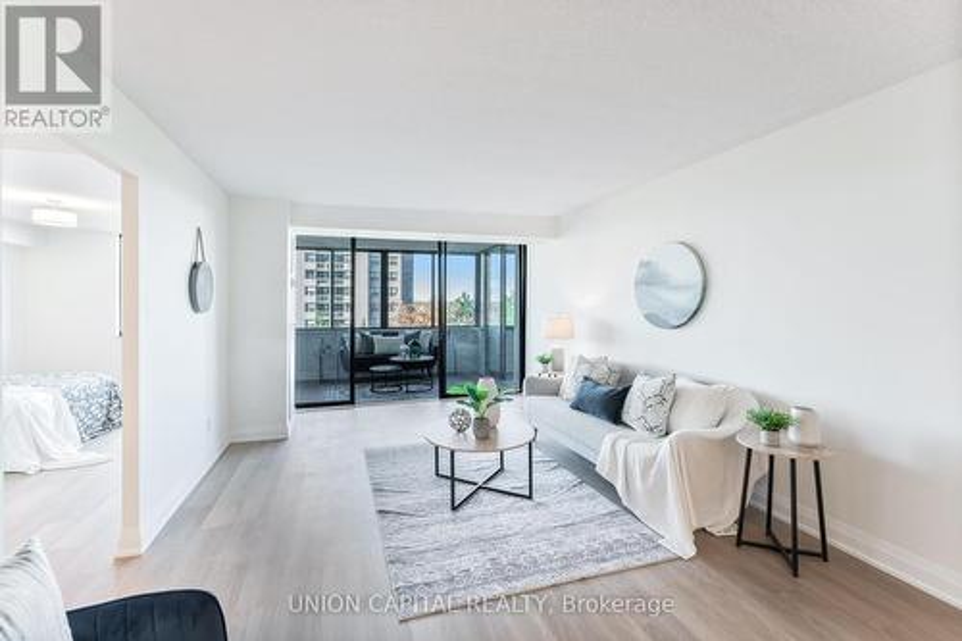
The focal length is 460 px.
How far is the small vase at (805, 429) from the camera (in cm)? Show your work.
Endpoints: (805, 406), (805, 446)
Real size ≈ 21.1 cm
Apparent size = 446 - 406 = 40 px
Distance = focal length * real size / apparent size = 460 * 21.1 / 40 = 242.7 cm
